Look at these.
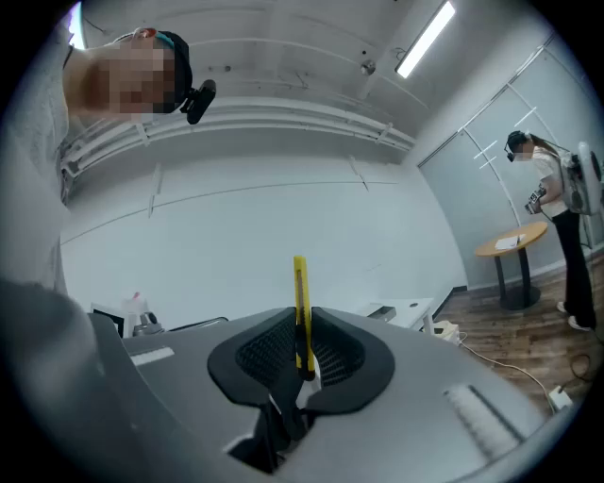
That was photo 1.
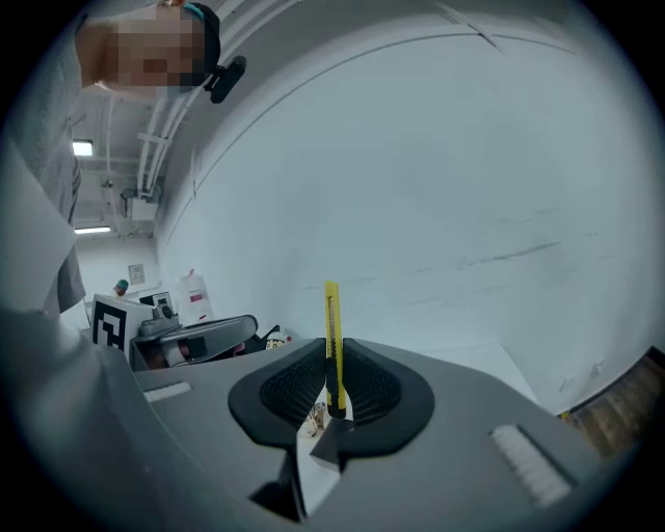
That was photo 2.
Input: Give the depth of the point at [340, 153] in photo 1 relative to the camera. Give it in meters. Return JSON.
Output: {"answer_m": 1.97}
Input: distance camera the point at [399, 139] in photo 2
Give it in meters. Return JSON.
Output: {"answer_m": 0.46}
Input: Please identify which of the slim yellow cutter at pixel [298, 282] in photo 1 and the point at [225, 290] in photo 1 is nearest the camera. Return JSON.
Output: {"answer": "slim yellow cutter at pixel [298, 282] in photo 1"}
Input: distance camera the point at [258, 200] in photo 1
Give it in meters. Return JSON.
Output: {"answer_m": 1.33}
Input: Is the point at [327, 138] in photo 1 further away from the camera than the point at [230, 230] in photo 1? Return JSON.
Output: {"answer": true}
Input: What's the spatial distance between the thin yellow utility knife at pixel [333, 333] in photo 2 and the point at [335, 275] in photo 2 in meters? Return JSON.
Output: {"answer_m": 0.53}
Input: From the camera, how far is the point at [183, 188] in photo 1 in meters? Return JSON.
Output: {"answer_m": 1.16}
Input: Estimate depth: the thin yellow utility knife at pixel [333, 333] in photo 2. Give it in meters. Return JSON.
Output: {"answer_m": 0.10}
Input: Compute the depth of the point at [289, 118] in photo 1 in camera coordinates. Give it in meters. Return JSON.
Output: {"answer_m": 1.25}
